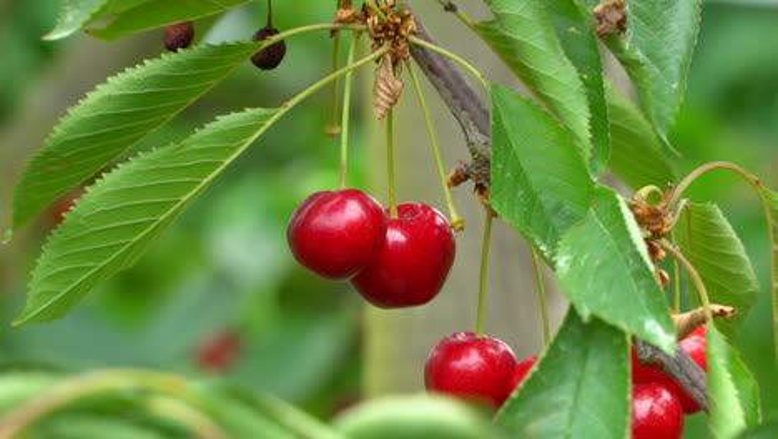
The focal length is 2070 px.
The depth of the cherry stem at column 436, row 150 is 43.4 centimeters.
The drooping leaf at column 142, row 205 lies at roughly 42.7 centimeters from the camera.
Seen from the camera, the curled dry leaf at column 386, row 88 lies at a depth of 43.8 centimeters.
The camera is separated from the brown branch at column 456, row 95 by 43.5 centimeters.
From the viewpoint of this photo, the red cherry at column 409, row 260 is 44.5 centimeters away.
